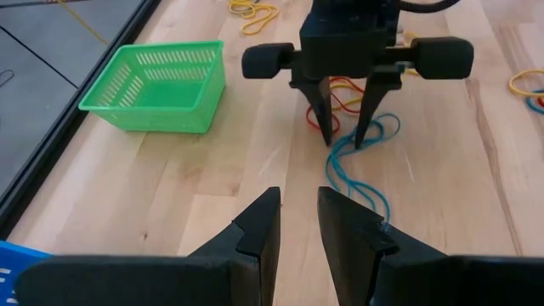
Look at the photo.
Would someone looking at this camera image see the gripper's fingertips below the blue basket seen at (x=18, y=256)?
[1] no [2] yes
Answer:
[1] no
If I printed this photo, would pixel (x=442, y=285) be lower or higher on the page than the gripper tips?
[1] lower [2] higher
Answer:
[1] lower
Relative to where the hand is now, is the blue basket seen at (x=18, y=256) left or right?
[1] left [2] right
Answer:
[1] left
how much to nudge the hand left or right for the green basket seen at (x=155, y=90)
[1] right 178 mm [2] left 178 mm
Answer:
[2] left 178 mm
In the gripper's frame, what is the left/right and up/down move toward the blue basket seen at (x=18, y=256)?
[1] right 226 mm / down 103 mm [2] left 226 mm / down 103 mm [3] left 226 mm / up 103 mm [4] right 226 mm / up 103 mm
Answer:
[2] left 226 mm / down 103 mm
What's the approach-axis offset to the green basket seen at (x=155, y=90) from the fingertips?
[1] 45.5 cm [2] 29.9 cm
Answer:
[2] 29.9 cm
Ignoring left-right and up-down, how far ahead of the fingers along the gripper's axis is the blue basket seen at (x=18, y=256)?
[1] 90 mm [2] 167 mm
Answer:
[1] 90 mm
